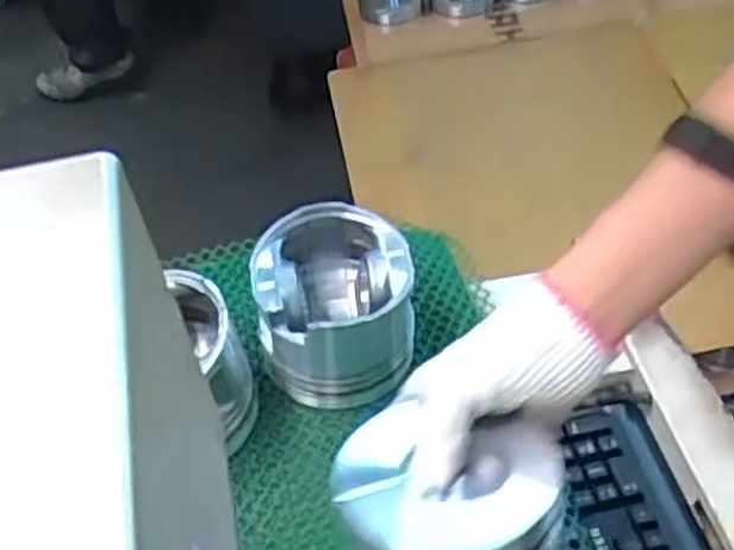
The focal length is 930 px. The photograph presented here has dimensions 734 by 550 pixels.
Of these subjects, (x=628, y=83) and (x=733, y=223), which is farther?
(x=628, y=83)

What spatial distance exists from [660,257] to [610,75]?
1.15 meters

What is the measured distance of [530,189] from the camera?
161.9cm

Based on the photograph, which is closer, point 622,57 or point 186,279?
point 186,279

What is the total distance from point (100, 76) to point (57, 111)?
0.564ft

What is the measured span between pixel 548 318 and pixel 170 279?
10.92 inches

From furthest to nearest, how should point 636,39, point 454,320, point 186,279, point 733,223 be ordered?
1. point 636,39
2. point 454,320
3. point 186,279
4. point 733,223

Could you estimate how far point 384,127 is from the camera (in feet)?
5.01

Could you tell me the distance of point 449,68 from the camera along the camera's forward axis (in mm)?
1549

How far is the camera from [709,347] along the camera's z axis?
1.12 m

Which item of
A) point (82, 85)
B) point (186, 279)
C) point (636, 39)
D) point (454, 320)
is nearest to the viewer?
point (186, 279)

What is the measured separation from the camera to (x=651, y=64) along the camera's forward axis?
1541 mm

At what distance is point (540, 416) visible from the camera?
1.640 ft

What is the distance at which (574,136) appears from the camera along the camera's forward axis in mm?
1596

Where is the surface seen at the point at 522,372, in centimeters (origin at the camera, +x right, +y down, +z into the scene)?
(7.9, 5.0, 47.3)

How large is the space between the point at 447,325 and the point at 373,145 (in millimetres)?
862

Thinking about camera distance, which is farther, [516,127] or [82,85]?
[82,85]

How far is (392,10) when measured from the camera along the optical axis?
1.59m

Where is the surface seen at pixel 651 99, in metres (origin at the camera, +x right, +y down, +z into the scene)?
(0.487, -0.301, 1.574)

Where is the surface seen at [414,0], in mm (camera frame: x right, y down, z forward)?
(81, -472, 1590)

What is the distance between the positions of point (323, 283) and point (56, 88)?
178.7 cm

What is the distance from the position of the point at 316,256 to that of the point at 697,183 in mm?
306

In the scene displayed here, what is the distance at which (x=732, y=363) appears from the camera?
1.20 meters
